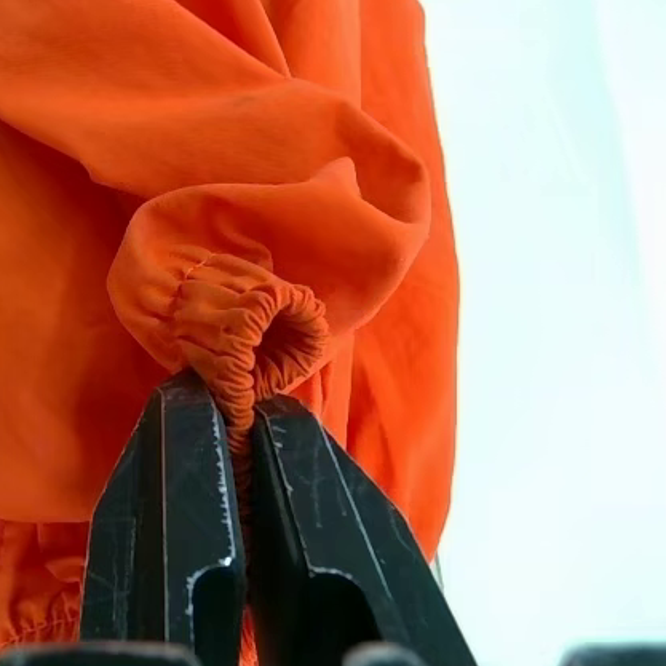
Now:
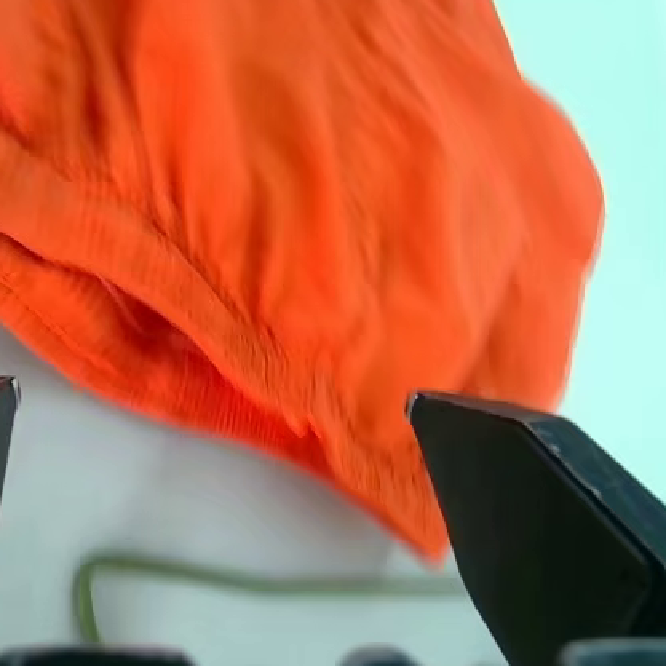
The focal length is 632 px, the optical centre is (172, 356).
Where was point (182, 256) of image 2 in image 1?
out of view
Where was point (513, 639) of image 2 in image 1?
on the gripper
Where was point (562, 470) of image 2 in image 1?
on the gripper
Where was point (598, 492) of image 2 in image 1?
on the gripper
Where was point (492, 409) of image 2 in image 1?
on the gripper
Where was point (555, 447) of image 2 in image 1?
on the gripper
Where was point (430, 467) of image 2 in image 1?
on the gripper
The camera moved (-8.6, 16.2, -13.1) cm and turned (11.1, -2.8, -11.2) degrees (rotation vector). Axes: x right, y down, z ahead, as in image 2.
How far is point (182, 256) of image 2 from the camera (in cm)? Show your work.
Match in image 1: out of view, so can't triangulate
Estimated depth ≈ 15.9 cm
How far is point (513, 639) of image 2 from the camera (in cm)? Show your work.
Match in image 1: it moves with the camera, so can't triangulate
Estimated depth ≈ 7.5 cm
